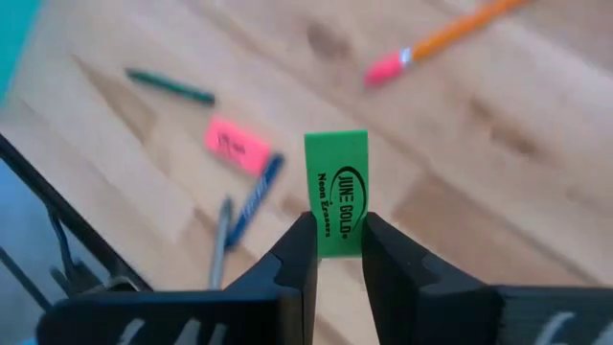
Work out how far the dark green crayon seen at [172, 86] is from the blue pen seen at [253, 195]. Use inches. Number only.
4.3

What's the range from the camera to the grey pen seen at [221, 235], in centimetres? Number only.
24.0

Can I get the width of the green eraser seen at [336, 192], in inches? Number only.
0.7

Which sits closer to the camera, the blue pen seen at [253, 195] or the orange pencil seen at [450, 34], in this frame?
orange pencil

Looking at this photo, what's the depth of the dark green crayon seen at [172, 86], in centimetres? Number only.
24.3

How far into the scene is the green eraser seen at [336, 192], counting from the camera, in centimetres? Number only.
9.6

